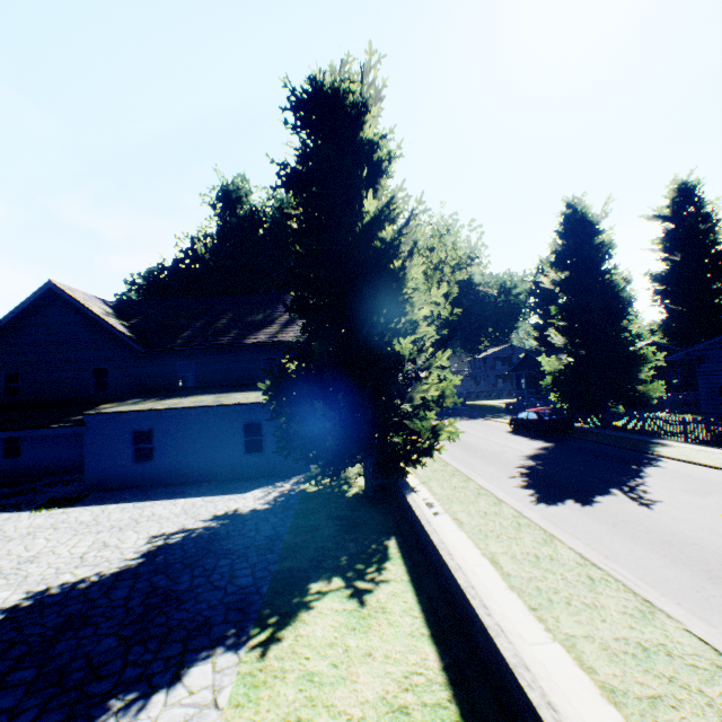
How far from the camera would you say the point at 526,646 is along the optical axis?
410cm

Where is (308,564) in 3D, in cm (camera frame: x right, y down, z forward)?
(-117, 454, 805)

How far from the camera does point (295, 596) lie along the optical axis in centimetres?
685

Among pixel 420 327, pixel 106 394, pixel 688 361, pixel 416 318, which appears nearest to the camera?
pixel 416 318

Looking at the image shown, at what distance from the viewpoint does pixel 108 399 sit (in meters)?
21.5

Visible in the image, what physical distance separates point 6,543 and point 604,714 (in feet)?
47.9

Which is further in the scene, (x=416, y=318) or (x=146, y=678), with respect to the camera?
(x=416, y=318)

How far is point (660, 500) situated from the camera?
10.6 metres

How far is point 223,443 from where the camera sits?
16906 mm

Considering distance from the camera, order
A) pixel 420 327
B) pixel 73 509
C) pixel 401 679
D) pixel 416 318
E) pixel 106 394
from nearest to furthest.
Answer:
pixel 401 679, pixel 416 318, pixel 420 327, pixel 73 509, pixel 106 394

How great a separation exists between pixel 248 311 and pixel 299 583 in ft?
68.2

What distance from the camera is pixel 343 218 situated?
11.1m

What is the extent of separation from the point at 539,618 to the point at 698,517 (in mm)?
6856

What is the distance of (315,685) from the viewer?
475 centimetres

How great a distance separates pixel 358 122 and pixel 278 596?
14149 millimetres

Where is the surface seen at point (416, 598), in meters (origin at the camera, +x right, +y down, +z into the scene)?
(1.01, 4.29, 6.53)

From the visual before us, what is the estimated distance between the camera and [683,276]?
39625mm

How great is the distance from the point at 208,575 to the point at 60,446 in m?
19.6

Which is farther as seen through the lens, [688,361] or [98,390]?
[688,361]

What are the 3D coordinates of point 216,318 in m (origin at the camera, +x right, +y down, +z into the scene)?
(-9.86, -2.88, 24.56)

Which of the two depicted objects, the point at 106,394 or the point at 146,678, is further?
the point at 106,394

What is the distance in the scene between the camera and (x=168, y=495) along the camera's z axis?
14.5 m

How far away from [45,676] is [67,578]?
359cm
